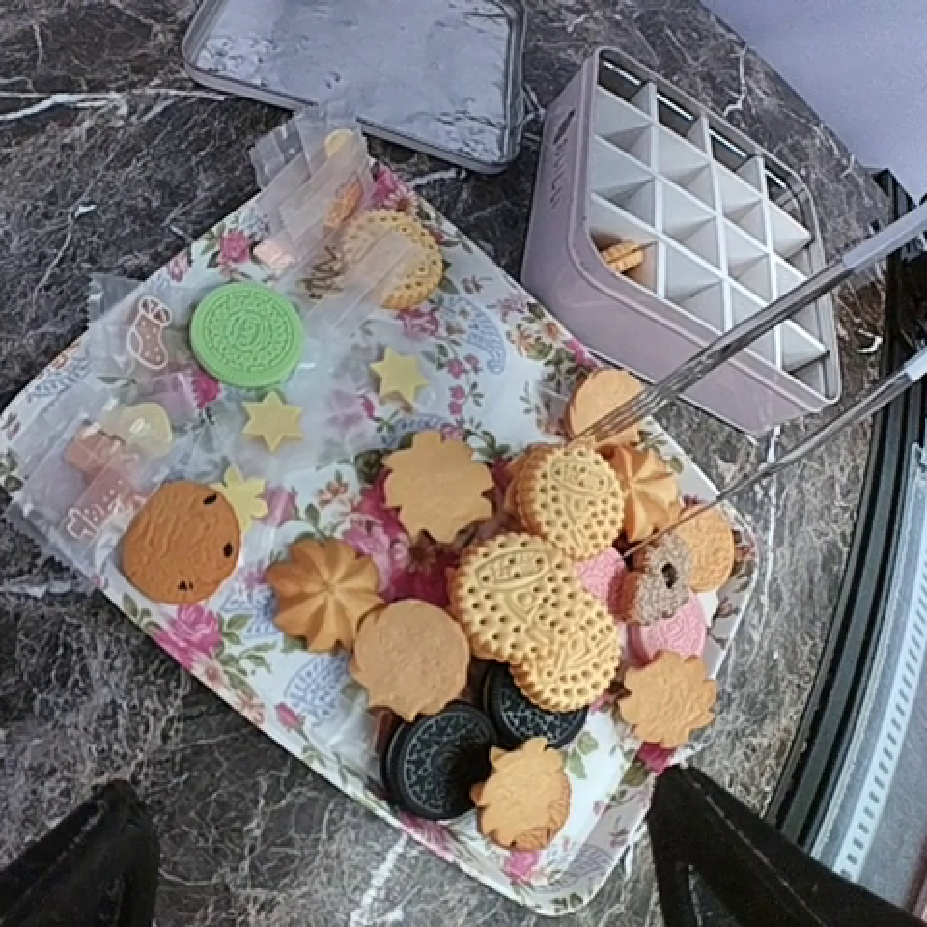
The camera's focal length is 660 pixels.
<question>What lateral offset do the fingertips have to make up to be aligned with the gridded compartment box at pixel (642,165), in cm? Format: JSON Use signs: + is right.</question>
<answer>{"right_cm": 12.5}</answer>
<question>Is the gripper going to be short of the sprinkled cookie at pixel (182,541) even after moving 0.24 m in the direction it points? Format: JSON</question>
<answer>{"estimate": false}</answer>
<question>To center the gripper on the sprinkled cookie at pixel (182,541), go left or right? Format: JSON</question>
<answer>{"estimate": "left"}</answer>
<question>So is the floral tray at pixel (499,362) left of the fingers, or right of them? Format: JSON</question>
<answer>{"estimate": "right"}</answer>
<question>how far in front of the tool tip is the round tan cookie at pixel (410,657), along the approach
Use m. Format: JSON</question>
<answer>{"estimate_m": 0.114}</answer>
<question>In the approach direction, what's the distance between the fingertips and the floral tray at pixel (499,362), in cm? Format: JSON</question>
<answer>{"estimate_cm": 22.4}</answer>
